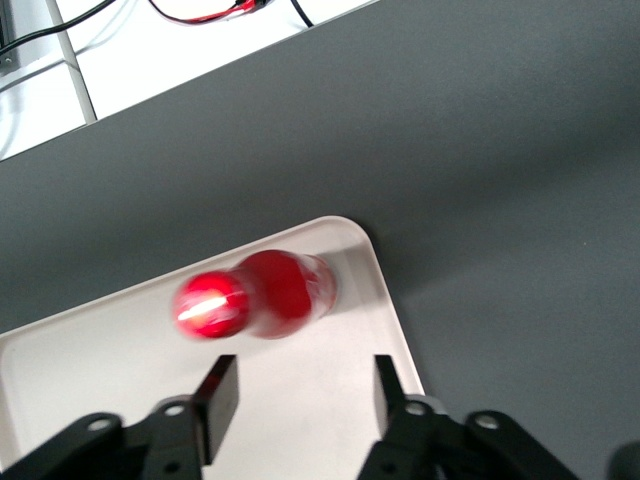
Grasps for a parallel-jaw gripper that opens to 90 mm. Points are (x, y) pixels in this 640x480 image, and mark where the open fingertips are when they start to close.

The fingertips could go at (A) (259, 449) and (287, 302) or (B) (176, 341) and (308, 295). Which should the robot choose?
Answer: B

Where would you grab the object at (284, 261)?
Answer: [[229, 373], [265, 231]]

